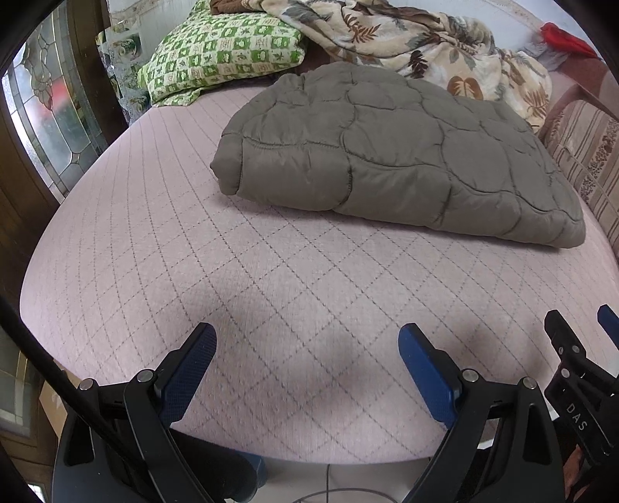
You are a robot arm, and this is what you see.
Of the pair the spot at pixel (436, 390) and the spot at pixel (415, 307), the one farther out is the spot at pixel (415, 307).
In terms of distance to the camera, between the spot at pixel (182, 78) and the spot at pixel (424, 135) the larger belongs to the spot at pixel (182, 78).
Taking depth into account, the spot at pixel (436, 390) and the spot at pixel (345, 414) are 108 mm apart.
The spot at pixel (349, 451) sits 136 mm from the camera.
